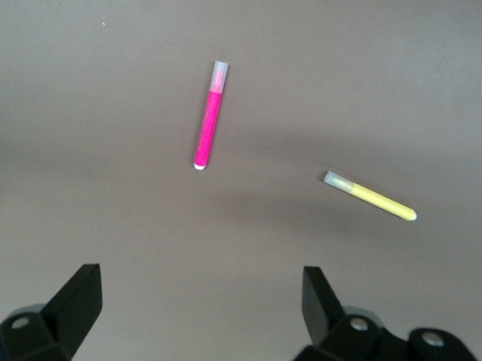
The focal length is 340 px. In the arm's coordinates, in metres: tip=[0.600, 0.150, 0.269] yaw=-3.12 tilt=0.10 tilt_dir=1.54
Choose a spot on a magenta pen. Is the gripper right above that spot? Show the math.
Magenta pen: pixel (219, 73)
Where the gripper would land: (218, 150)
Gap right in the image ≈ 0.004 m
Gap up in the image ≈ 0.094 m
Image right, in the arm's axes = (cos(yaw), sin(yaw)) = (cos(-3.12), sin(-3.12)) = (-1.000, -0.022)
Image up, in the arm's axes = (-sin(yaw), cos(yaw)) = (0.022, -1.000)
Move = gap right × image right + gap up × image up = 0.004 × (-1.000, -0.022) + 0.094 × (0.022, -1.000) = (-0.002, -0.094) m
Goal = tip + move = (0.600, 0.150) + (-0.002, -0.094) = (0.598, 0.056) m
Distance to move = √((-0.002)² + (-0.094)²) = 0.094 m
Lined up (within 0.02 m)? 0.094 ≥ 0.02, so no
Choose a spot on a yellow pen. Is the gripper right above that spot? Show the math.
Yellow pen: pixel (331, 179)
Where the gripper would land: (218, 150)
Gap right in the image ≈ 0.142 m
Gap up in the image ≈ -0.038 m
Image right, in the arm's axes = (cos(yaw), sin(yaw)) = (cos(-3.12), sin(-3.12)) = (-1.000, -0.022)
Image up, in the arm's axes = (-sin(yaw), cos(yaw)) = (0.022, -1.000)
Move = gap right × image right + gap up × image up = 0.142 × (-1.000, -0.022) + (-0.038) × (0.022, -1.000) = (-0.143, 0.035) m
Goal = tip + move = (0.600, 0.150) + (-0.143, 0.035) = (0.457, 0.185) m
Distance to move = √((-0.143)² + 0.035²) = 0.147 m
Lined up (within 0.02 m)? 0.147 ≥ 0.02, so no
